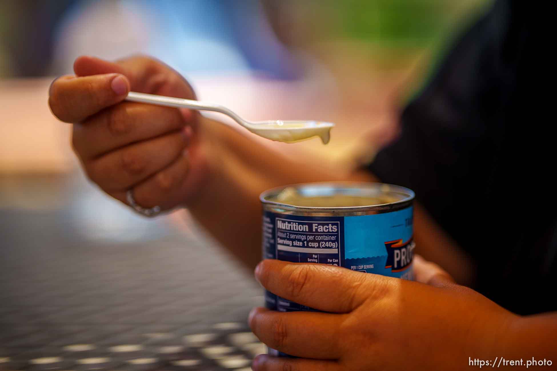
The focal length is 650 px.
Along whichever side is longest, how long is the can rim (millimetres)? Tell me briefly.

A ruler laid along the can rim would read about 78 mm.

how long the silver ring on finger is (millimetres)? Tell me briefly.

The estimated length of the silver ring on finger is 21 mm.

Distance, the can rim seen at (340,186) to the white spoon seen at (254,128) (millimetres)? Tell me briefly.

Straight-line distance, the can rim seen at (340,186) to the white spoon seen at (254,128): 57 mm.

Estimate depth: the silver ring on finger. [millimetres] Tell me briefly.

The distance from the camera to the silver ring on finger is 392 mm.

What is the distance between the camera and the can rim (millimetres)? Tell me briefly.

Measured from the camera, the can rim is 351 mm away.

